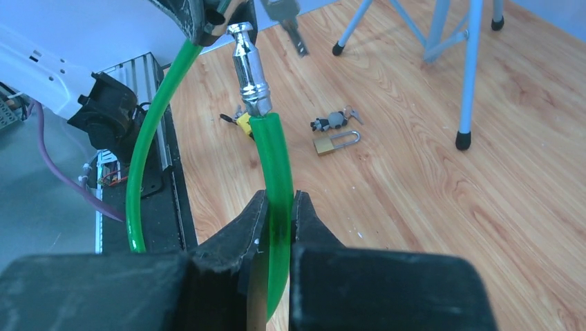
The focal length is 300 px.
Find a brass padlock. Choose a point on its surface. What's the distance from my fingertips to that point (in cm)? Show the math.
Where the fingertips would meet: pixel (278, 199), depth ~ 14.9 cm
Brass padlock: pixel (324, 145), depth ~ 46.3 cm
Ahead = object depth - fingertip depth = 46.3 - 14.9 = 31.4 cm
Right of the fingertips ~ 5.9 cm
Down from the fingertips ~ -4.7 cm
Distance = sqrt(ahead**2 + right**2 + down**2) = sqrt(31.4**2 + 5.9**2 + (-4.7)**2) = 32.3 cm
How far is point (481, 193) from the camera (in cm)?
38.8
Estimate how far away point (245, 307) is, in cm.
6.7
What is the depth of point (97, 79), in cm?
41.6
